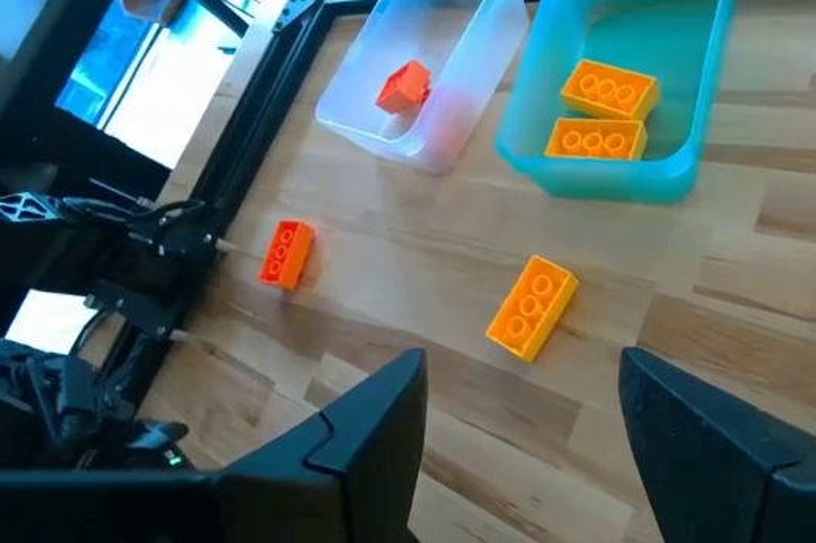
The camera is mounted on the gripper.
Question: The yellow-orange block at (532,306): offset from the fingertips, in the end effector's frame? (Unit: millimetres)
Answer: right by 24 millimetres, down by 81 millimetres, forward by 223 millimetres

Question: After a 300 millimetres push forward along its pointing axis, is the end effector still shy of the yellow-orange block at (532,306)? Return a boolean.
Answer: false

